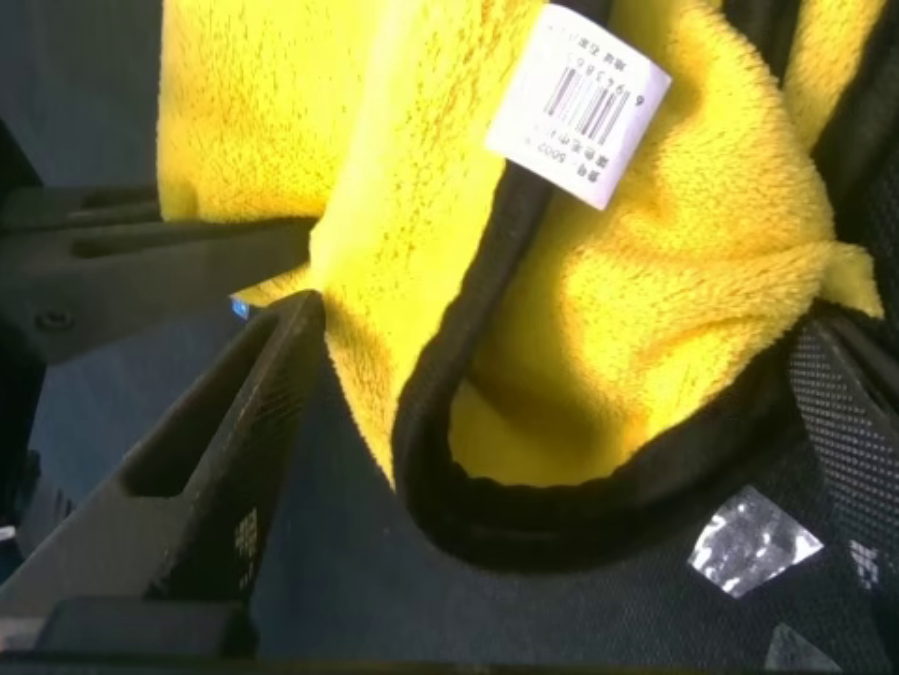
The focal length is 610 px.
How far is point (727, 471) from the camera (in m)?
0.128
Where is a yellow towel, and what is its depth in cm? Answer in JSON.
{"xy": [332, 96], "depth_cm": 12.9}
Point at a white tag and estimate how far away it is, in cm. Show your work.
Location: (585, 92)
Edge pixels: (540, 174), (611, 36)
Apparent size = √((611 − 540)² + (174 − 36)²) = 155 px
True size ≈ 2.3 cm
Distance from the camera = focal length × true size ÷ apparent size = 610 × 2.3 ÷ 155 = 9.1 cm
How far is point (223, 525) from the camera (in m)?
0.081
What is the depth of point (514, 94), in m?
0.096
